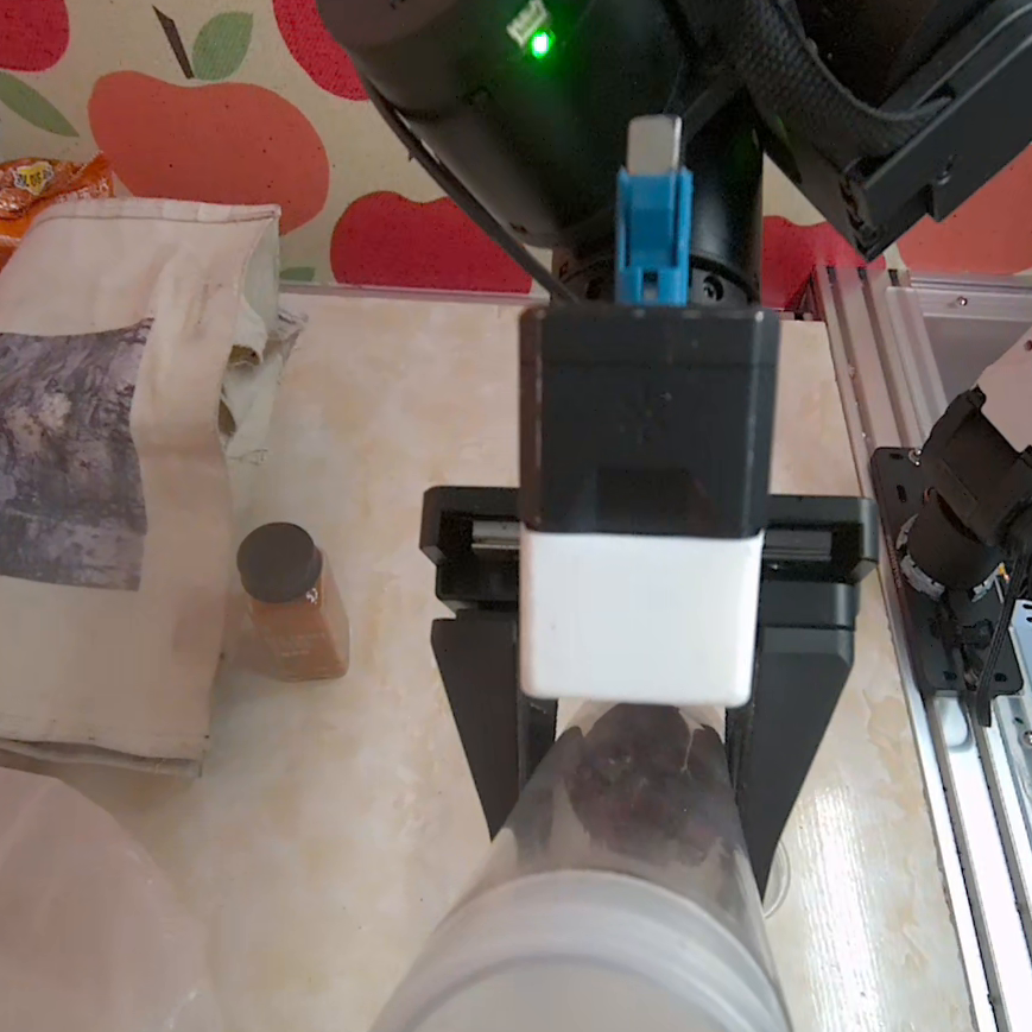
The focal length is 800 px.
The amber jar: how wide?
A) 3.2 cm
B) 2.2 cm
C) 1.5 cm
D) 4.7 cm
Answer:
D
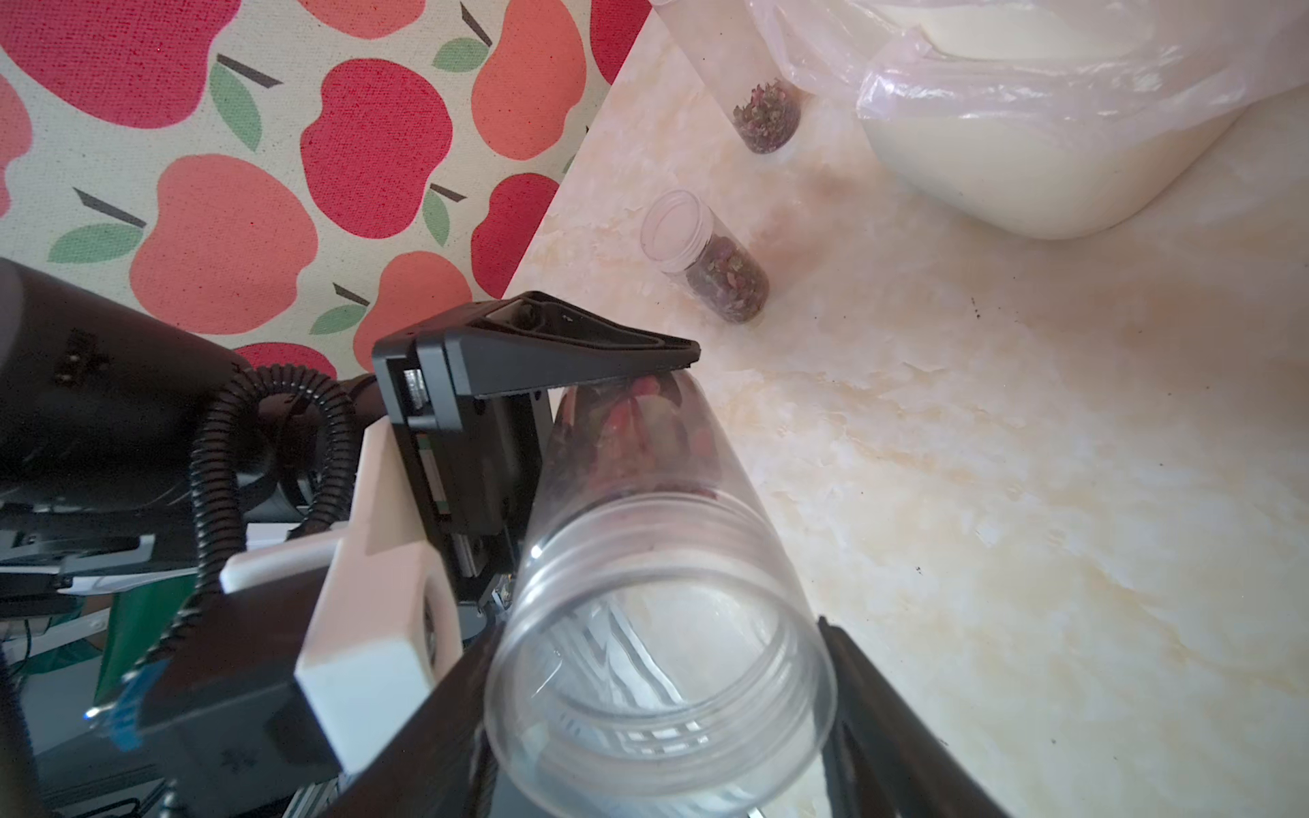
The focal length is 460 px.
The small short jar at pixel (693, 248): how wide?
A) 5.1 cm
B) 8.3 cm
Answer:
A
